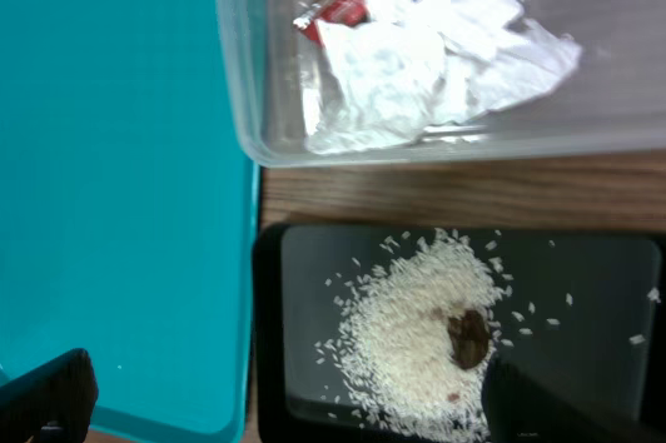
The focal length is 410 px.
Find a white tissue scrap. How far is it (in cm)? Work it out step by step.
Location: (433, 66)
Endpoints: (336, 78), (581, 53)
Size in pixels = √((581 - 336)² + (78 - 53)²) = 246 px
True size ≈ 14.3 cm
Distance from the camera = focal length × true size / size in pixels = 410 × 14.3 / 246 = 23.8 cm
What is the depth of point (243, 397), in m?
0.338
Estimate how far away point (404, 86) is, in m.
0.223
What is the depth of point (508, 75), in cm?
23.6
